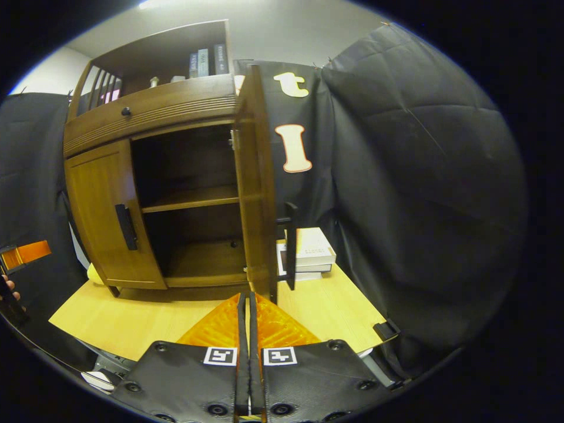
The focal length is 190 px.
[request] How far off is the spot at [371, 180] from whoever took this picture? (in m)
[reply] 0.833
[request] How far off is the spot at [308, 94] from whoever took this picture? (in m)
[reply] 0.969
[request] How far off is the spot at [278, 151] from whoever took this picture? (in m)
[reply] 0.971
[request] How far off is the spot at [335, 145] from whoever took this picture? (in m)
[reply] 1.033
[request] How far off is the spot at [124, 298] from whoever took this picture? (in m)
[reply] 0.451
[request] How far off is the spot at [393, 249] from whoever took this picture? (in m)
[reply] 0.744
